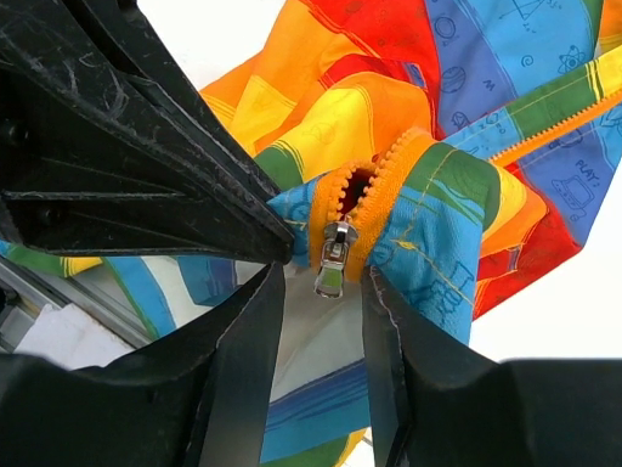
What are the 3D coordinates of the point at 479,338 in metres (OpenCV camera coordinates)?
(0.113, 0.070, 0.313)

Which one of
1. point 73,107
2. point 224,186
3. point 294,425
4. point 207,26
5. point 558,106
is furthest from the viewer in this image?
point 207,26

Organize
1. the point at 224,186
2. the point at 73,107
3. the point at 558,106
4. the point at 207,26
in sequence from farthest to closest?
1. the point at 207,26
2. the point at 558,106
3. the point at 224,186
4. the point at 73,107

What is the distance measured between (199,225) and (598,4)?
0.920 feet

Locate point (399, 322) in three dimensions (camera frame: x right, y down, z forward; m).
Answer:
(0.018, 0.018, 0.098)

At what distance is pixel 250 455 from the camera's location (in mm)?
101

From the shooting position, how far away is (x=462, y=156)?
0.145 m

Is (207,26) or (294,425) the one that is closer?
(294,425)

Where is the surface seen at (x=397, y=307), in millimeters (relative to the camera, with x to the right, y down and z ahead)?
(20, 17, 108)

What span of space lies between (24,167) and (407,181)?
0.106 meters

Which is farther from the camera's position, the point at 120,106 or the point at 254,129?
the point at 254,129

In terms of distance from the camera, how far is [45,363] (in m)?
0.036

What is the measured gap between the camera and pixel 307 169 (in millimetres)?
224

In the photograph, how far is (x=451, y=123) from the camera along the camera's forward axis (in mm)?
295

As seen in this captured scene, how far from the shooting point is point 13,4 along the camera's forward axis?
3.82 inches

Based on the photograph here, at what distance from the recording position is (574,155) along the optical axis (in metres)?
0.299

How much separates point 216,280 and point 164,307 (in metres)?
0.159

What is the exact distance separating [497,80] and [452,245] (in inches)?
7.94

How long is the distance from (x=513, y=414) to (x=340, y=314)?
0.468 ft

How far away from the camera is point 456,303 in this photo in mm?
132

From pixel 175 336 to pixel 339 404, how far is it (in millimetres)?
100

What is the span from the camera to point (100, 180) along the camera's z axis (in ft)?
0.450
